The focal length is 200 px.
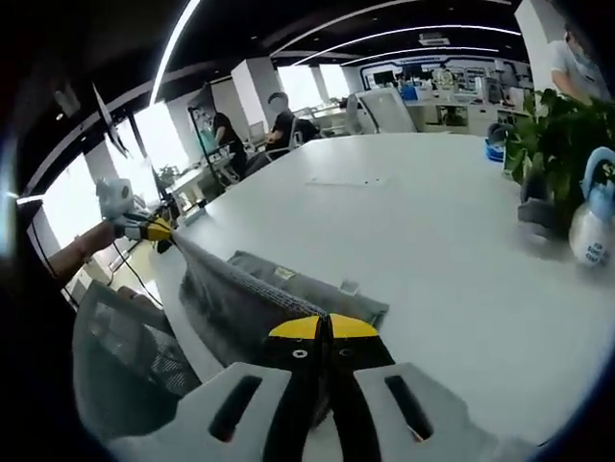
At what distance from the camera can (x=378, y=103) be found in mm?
1086

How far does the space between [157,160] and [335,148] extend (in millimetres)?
4211

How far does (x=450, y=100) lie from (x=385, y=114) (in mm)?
1994

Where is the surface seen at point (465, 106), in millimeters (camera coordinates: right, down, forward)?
(1760, -1410, 1637)

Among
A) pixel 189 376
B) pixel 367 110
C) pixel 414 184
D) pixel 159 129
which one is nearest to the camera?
pixel 189 376

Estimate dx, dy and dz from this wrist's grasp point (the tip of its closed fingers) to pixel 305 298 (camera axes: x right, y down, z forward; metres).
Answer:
(-0.031, 0.057, 0.166)

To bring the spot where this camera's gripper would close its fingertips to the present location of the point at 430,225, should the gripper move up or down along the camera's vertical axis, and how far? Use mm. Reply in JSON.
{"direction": "up", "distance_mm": 53}

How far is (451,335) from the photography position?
0.18 m

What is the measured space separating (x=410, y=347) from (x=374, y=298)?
3.55 inches

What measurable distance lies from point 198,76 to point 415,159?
5008 millimetres

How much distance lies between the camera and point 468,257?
255mm

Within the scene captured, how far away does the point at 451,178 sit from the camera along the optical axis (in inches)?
17.87

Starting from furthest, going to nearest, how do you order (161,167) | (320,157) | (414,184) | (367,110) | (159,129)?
(159,129), (161,167), (367,110), (320,157), (414,184)

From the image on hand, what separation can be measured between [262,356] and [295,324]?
33 millimetres

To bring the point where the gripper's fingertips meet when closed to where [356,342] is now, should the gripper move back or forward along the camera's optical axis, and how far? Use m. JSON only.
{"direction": "back", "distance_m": 0.050}

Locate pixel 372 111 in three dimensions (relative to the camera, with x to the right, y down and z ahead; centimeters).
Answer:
(37.6, -78.7, 122.3)

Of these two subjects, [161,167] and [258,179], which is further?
[161,167]

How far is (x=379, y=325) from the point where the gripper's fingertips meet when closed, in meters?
0.14

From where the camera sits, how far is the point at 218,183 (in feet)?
6.83

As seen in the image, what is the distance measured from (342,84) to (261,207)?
678.6 centimetres

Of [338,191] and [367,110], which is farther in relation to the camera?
[367,110]

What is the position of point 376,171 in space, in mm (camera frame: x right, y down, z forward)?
(182, -165, 605)

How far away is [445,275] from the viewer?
24.9cm

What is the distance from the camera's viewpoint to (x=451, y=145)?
0.64m

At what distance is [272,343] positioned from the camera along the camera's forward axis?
0.07 m

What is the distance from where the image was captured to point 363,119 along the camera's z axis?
233.3 centimetres

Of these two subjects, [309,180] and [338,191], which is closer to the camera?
[338,191]
